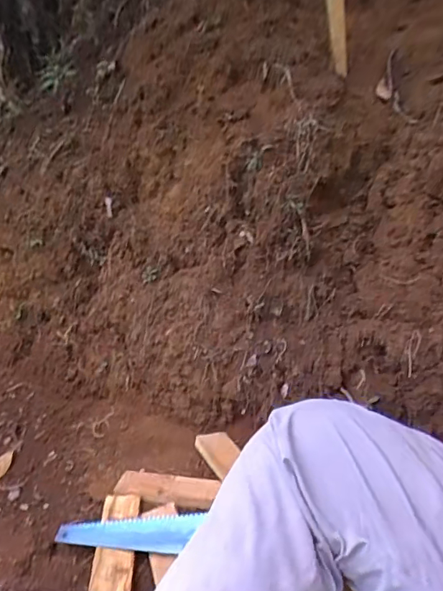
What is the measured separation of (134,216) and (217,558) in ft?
2.868

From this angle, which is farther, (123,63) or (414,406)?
(123,63)

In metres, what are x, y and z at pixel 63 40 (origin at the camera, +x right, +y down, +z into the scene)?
(-0.630, -1.015, 1.928)

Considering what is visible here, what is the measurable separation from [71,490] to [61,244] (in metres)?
0.629

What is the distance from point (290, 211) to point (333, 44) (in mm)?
496

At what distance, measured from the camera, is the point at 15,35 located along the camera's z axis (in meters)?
2.005

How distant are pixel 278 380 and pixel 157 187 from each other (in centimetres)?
58.5

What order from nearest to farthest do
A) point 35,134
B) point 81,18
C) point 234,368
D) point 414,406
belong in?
point 414,406 → point 234,368 → point 35,134 → point 81,18

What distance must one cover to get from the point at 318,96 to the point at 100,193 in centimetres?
59.2

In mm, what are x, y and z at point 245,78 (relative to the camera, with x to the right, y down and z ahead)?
(61, -554, 1241)

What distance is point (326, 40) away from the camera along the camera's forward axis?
121.1 cm

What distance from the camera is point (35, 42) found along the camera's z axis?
206.4 centimetres

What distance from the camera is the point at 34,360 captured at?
120.2cm

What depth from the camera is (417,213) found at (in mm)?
933

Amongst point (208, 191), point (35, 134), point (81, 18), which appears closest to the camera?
point (208, 191)

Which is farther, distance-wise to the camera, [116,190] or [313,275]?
[116,190]

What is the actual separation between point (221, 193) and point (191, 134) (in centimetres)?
23.7

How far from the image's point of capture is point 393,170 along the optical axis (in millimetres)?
963

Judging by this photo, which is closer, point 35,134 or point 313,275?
point 313,275

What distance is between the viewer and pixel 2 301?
1.325 m

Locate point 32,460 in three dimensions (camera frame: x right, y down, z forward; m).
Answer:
(-0.398, 0.346, 0.970)

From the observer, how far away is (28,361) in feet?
3.971

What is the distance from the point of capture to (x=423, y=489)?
0.475 meters
